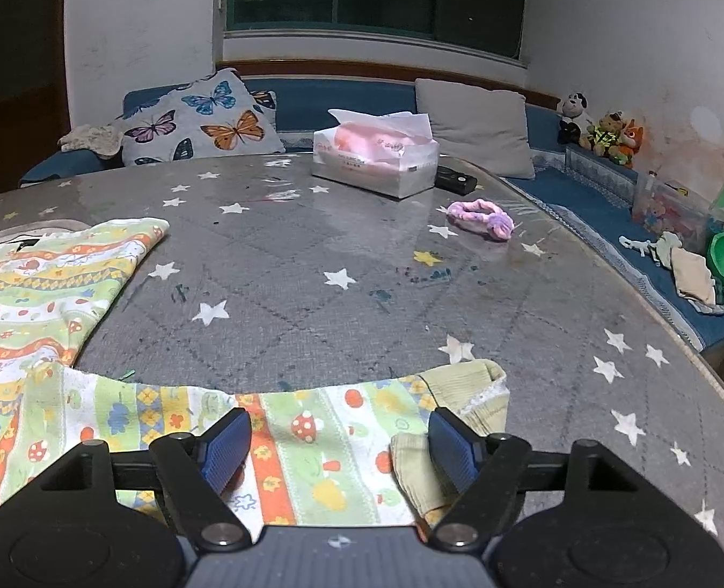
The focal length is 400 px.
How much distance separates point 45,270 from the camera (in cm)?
25.4

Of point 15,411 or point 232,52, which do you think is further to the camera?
point 232,52

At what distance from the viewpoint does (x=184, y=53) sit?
153.6cm

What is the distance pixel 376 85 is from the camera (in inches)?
67.25

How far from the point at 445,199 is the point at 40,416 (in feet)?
1.373

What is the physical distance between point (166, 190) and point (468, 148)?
1.632 metres

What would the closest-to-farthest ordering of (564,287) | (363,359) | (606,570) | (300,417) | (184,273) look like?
1. (606,570)
2. (300,417)
3. (363,359)
4. (184,273)
5. (564,287)

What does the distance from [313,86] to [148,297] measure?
1.717 metres

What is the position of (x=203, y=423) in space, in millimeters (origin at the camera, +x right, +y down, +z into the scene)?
(-68, 55, 156)

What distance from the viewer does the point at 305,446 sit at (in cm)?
15.2

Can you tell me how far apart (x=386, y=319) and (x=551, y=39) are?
9.346 feet

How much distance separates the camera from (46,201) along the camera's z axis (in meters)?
0.390

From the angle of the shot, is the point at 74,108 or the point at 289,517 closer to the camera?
the point at 289,517

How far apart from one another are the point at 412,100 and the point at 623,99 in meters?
1.188

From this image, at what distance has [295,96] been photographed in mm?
1660

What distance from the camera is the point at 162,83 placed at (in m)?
1.582

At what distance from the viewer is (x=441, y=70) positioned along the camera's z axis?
229.7 centimetres

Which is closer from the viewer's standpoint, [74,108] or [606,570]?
[606,570]

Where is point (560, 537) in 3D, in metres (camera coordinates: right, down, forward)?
(0.032, 0.037, 0.048)

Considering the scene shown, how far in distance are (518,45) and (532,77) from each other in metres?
0.324

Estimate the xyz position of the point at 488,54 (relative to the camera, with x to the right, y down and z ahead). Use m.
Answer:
(0.906, -1.692, 2.346)

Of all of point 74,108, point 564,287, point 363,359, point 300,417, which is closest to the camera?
point 300,417

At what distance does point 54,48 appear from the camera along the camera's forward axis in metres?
1.259
